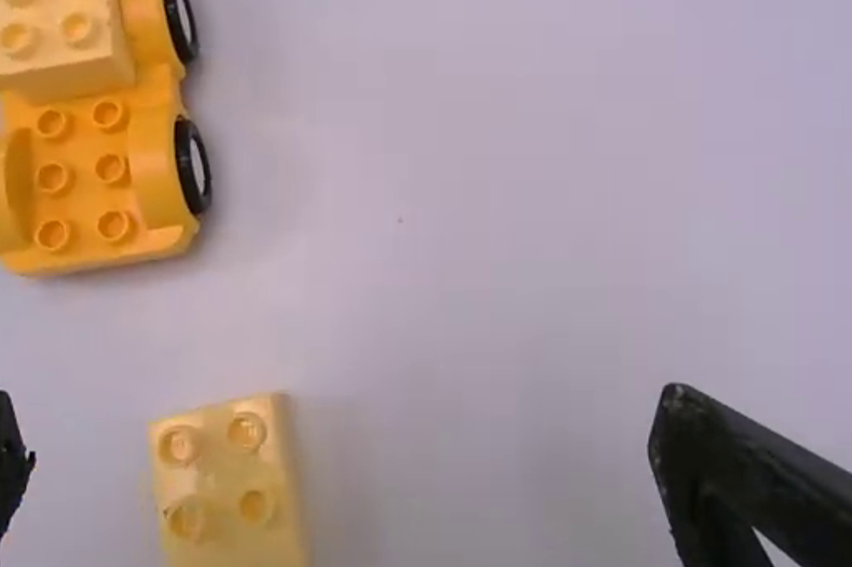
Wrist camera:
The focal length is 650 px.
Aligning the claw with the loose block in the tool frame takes 25 mm left and 56 mm down.
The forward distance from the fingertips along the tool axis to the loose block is 33 mm.
